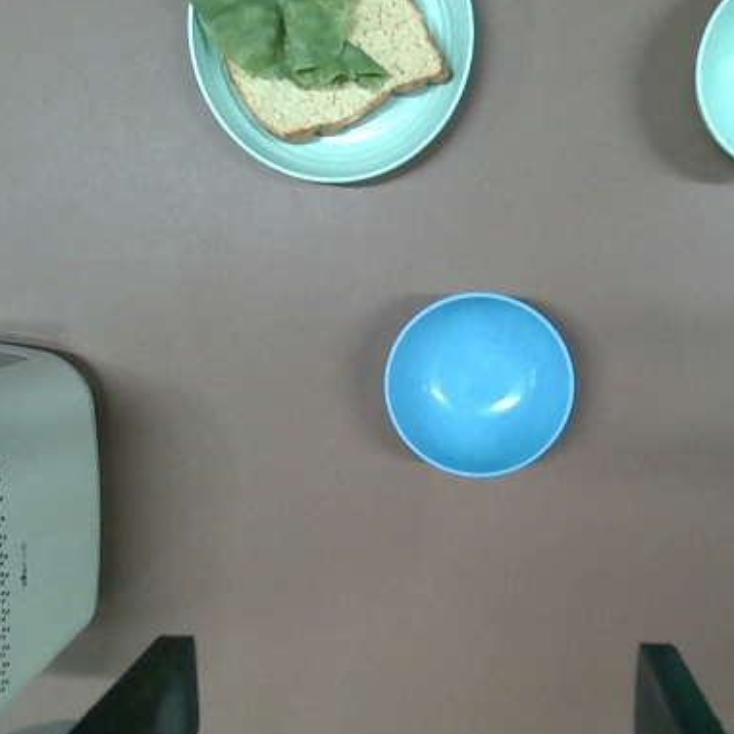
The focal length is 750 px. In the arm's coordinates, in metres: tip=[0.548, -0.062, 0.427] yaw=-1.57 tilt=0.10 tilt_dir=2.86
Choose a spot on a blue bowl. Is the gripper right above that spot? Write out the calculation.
Blue bowl: at (478, 365)
Where the gripper would land: (467, 380)
Offset right in the picture: about 0.009 m
Offset up in the picture: about 0.012 m
Picture right, in the arm's axes = (cos(yaw), sin(yaw)) = (cos(-1.57), sin(-1.57)) = (0.001, -1.000)
Picture up, in the arm's axes = (-sin(yaw), cos(yaw)) = (1.000, 0.001)
Move = offset right * picture right + offset up * picture up = 0.009 * (0.001, -1.000) + 0.012 * (1.000, 0.001) = (0.012, -0.009) m
Goal = tip + move = (0.548, -0.062) + (0.012, -0.009) = (0.560, -0.071) m
Length of the move = sqrt(0.012^2 + (-0.009)^2) = 0.015 m
Lined up (within 0.02 m)? 0.015 < 0.02, so yes
